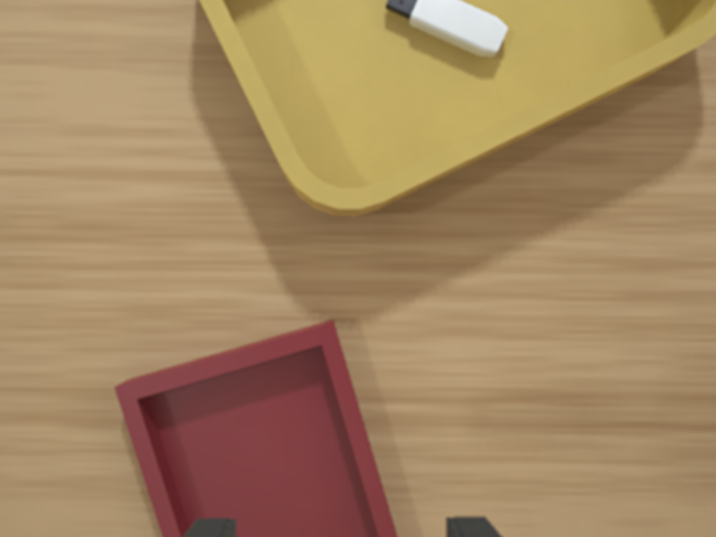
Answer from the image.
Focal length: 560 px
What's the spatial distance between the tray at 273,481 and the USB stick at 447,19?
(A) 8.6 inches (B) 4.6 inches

A

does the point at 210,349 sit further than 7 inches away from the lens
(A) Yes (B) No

A

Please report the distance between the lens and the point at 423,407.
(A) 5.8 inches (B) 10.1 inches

B

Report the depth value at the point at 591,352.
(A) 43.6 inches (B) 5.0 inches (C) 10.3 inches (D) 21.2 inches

C

